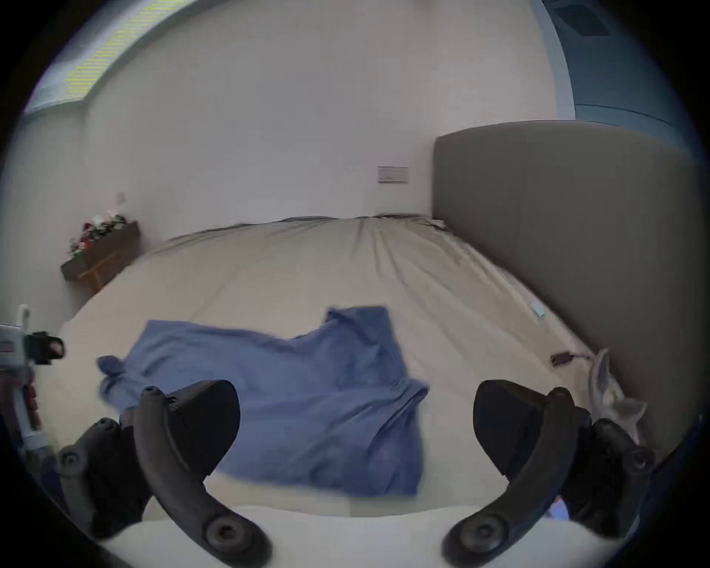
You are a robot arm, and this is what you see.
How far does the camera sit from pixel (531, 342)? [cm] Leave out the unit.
33.9

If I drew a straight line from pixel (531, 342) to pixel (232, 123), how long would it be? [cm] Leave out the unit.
163.3

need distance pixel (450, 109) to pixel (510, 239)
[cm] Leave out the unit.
96.5

